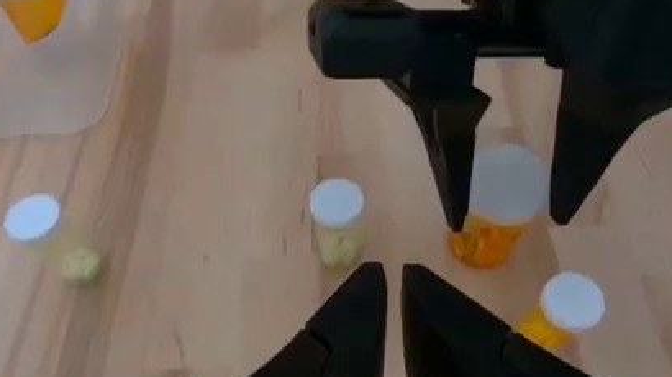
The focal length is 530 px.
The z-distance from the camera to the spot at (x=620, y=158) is 34.7 cm.
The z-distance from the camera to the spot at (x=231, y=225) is 32.7 cm.
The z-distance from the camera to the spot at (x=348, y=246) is 29.2 cm.
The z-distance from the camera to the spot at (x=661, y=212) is 32.3 cm.
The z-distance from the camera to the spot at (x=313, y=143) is 36.0 cm.
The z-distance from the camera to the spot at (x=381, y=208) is 33.1 cm.
